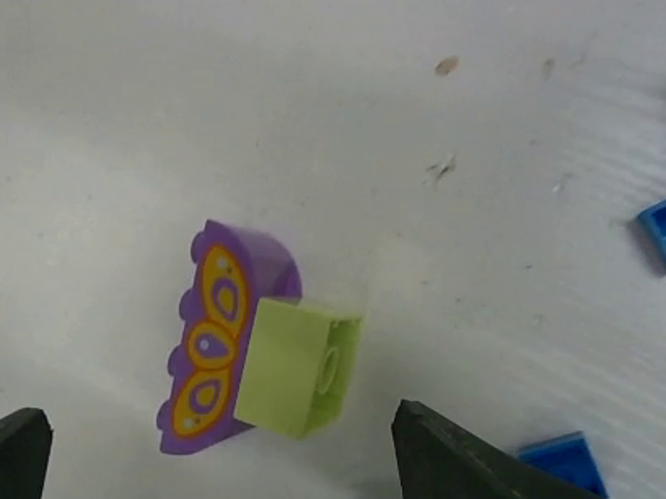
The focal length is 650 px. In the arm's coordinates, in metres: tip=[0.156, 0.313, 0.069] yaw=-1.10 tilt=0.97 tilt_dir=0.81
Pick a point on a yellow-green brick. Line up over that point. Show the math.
Yellow-green brick: at (298, 367)
Going straight down, the gripper lands at: (246, 413)
Gap right in the image: about 0.015 m
Gap up in the image: about 0.012 m
Image right, in the arm's axes = (cos(yaw), sin(yaw)) = (cos(-1.10), sin(-1.10)) = (0.454, -0.891)
Image up, in the arm's axes = (-sin(yaw), cos(yaw)) = (0.891, 0.454)
Move = gap right * image right + gap up * image up = 0.015 * (0.454, -0.891) + 0.012 * (0.891, 0.454) = (0.018, -0.008) m
New position = tip + move = (0.156, 0.313) + (0.018, -0.008) = (0.174, 0.305) m
Distance to move = sqrt(0.018^2 + (-0.008)^2) = 0.01970 m
Already lined up (within 0.02 m)? 0.01970 < 0.02, so yes
